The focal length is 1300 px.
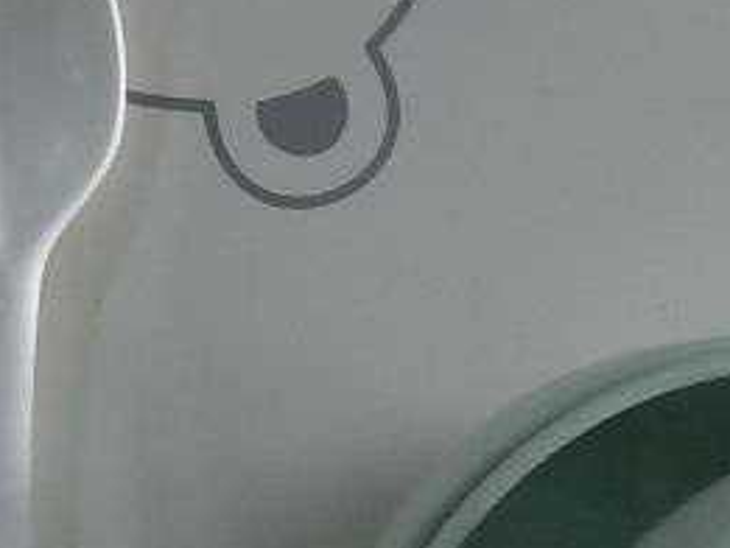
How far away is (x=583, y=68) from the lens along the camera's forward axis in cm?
24.3

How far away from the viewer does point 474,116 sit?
0.240 m

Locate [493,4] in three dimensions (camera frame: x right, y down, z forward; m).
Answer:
(0.024, -0.050, 0.238)

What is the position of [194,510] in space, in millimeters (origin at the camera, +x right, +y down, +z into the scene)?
(-31, 42, 235)

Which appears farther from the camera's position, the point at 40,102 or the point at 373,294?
the point at 373,294

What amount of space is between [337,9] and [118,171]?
0.158 ft

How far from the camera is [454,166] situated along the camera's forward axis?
24.0 centimetres

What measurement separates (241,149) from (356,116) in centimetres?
2.2

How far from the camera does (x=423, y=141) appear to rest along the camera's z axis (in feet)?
0.781

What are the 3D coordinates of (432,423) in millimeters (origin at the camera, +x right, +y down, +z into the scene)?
(13, 28, 243)

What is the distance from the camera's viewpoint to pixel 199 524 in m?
0.235

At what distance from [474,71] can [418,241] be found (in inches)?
1.30

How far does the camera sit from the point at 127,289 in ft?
0.753

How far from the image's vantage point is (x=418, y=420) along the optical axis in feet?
0.795

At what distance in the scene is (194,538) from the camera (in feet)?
0.772

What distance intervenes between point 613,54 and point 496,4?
2.5 centimetres

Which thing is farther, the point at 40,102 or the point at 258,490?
the point at 258,490

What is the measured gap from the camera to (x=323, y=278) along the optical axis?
0.776ft

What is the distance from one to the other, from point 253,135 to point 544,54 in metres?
0.056

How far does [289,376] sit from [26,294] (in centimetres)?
4.9
